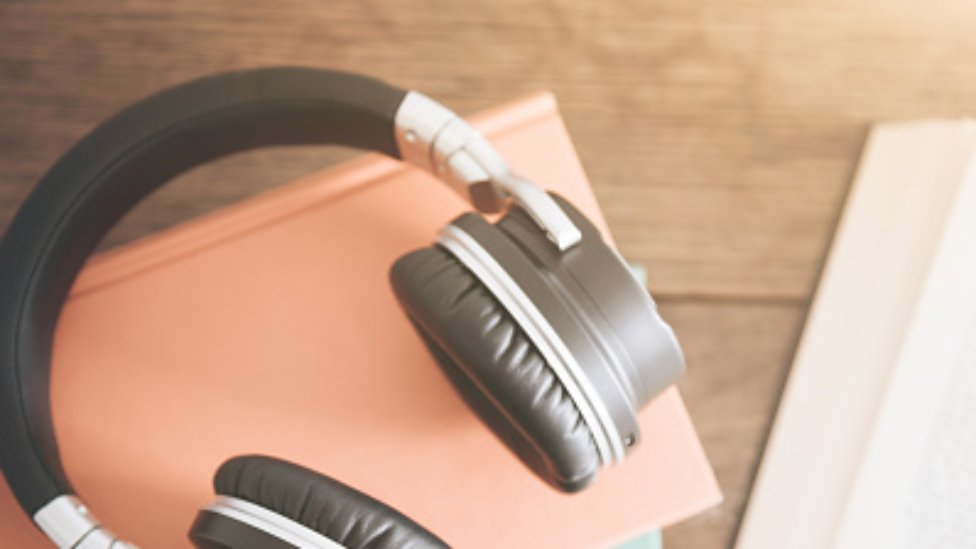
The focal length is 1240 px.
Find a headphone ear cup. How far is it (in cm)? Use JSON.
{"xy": [496, 366], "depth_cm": 33.3}
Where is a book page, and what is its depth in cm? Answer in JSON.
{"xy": [830, 400], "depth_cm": 42.9}
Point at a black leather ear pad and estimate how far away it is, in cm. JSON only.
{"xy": [364, 530], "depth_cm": 32.6}
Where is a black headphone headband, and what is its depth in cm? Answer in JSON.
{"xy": [109, 199], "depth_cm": 35.5}
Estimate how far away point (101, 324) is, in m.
0.39
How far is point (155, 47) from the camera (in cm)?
43.5
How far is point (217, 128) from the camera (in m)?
0.36
